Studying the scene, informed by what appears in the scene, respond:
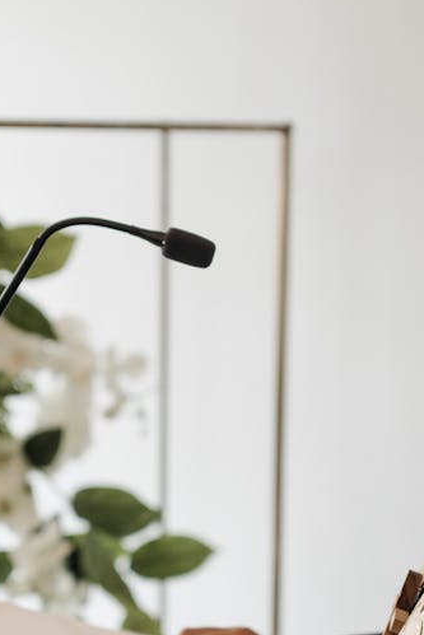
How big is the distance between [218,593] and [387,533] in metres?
0.47

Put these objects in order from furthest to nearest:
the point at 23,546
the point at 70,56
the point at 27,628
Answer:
the point at 70,56
the point at 23,546
the point at 27,628

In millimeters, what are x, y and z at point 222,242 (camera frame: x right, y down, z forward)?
(20, -146, 2435)

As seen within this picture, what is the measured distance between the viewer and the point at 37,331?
2088 mm

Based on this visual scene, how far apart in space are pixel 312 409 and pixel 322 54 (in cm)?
65

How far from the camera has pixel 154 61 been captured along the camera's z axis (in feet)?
8.15

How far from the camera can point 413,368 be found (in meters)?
2.18

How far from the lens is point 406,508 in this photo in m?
2.21

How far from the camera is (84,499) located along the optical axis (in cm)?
221

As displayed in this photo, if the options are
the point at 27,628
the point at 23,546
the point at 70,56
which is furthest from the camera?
the point at 70,56

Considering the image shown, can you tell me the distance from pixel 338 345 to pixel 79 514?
1.85 feet

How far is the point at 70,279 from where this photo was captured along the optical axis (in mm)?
2715

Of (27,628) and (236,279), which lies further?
(236,279)

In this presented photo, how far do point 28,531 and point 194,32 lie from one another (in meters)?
1.00

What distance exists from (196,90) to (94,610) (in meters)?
1.21

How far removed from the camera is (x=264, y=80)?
234 cm

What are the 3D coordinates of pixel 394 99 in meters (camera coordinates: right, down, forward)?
(0.31, -0.37, 2.15)

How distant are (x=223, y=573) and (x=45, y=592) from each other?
1.59 ft

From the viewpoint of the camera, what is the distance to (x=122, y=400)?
2178mm

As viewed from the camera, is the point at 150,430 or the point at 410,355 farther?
the point at 150,430

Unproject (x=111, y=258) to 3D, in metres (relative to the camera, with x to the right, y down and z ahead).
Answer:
(-0.21, -0.12, 2.65)

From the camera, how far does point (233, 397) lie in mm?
2468

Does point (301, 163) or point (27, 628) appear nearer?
point (27, 628)
